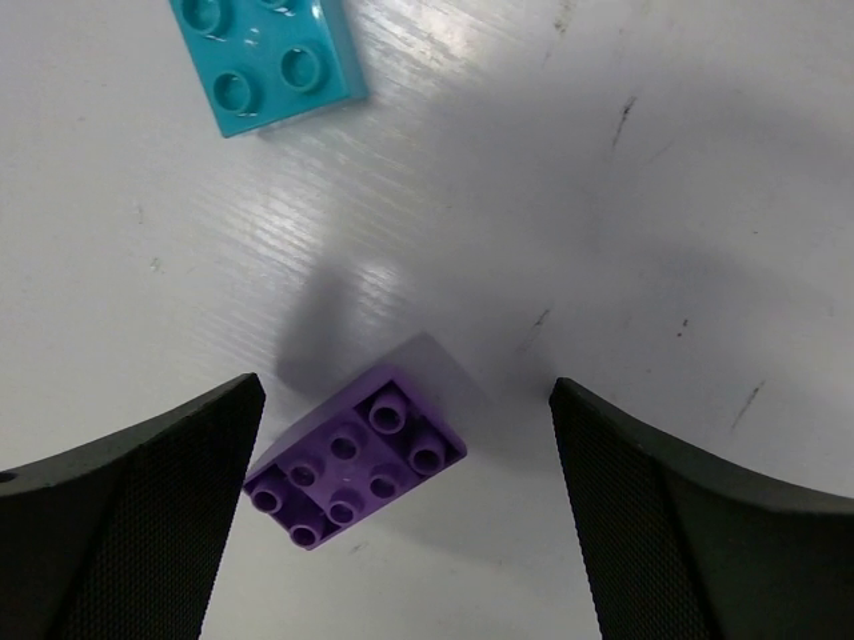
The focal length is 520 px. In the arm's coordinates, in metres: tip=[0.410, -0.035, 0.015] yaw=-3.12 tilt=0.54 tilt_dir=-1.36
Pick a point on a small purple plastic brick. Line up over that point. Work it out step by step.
Small purple plastic brick: at (358, 462)
Spot straight below the gripper: (404, 385)
Error right in the image: about -0.010 m
Error up in the image: about -0.018 m
Image right, in the arm's axes = (cos(yaw), sin(yaw)) = (cos(-3.12), sin(-3.12)) = (-1.000, -0.022)
Image up, in the arm's axes = (-sin(yaw), cos(yaw)) = (0.022, -1.000)
Move = error right * image right + error up * image up = -0.010 * (-1.000, -0.022) + (-0.018) * (0.022, -1.000) = (0.010, 0.018) m
Target = tip + move = (0.410, -0.035) + (0.010, 0.018) = (0.420, -0.017) m
Length of the move = sqrt(0.010^2 + 0.018^2) = 0.021 m
Lined up to begin with (within 0.02 m)? 0.021 >= 0.02, so no
